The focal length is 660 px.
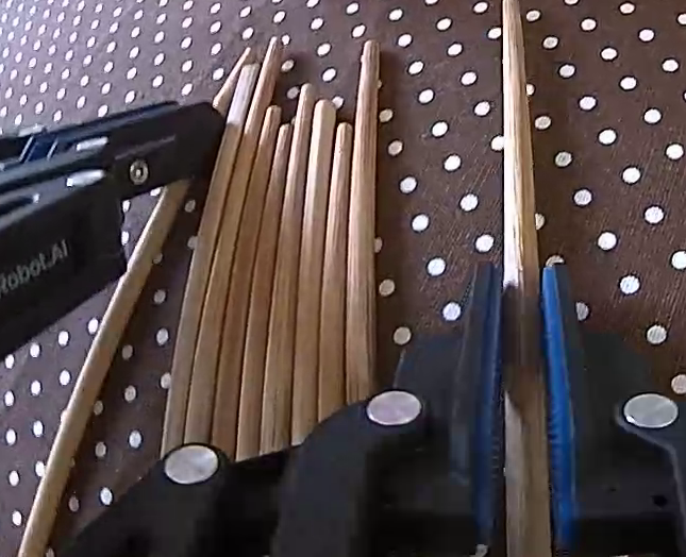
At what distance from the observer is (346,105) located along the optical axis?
175mm

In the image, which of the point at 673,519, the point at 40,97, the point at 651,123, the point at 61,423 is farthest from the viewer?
the point at 40,97

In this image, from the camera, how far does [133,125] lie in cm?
15.7

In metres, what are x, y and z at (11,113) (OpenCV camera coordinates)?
(-0.144, -0.058, 0.246)

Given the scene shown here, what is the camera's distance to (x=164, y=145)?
0.532 ft

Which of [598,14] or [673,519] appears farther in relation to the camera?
[598,14]

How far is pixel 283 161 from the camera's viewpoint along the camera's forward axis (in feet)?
0.558

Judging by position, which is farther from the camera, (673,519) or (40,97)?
(40,97)

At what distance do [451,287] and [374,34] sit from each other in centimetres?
8.6

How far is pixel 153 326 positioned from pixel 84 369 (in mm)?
24

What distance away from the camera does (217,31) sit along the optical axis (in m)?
0.214

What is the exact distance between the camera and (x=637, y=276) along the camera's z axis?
124 millimetres

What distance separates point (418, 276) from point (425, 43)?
0.072 m

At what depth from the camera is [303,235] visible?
157mm

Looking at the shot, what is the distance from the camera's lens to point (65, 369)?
6.83 inches

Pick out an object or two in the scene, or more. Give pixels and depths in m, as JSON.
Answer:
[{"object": "separate chopstick", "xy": [516, 124], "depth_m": 0.146}]

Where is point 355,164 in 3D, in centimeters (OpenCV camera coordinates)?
(0.3, -2.8, 15.9)
